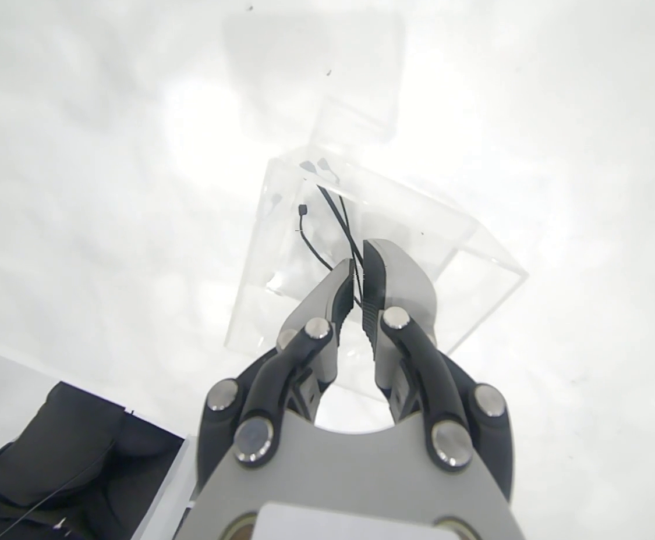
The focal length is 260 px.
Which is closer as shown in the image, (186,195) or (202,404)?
(186,195)

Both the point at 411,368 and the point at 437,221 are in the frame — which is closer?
the point at 411,368

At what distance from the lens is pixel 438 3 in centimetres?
8.1

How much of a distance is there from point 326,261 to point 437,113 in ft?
0.29

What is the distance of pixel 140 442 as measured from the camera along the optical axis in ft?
2.72

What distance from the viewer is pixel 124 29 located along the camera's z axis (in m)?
0.10

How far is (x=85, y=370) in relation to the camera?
0.24 meters

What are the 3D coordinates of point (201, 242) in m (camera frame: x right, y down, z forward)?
(-0.070, -0.016, 0.155)

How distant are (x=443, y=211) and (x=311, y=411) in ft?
0.33

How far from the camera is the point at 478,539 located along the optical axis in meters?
0.05

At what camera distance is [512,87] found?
8.8 cm

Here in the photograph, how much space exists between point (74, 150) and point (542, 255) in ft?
0.78

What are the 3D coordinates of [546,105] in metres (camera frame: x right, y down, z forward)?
(0.085, -0.064, 0.088)

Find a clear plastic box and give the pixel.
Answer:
(426, 242)

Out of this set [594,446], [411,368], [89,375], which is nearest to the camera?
[411,368]

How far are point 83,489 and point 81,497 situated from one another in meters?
0.02

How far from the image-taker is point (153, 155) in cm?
13.1

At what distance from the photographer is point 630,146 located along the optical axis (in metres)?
0.09
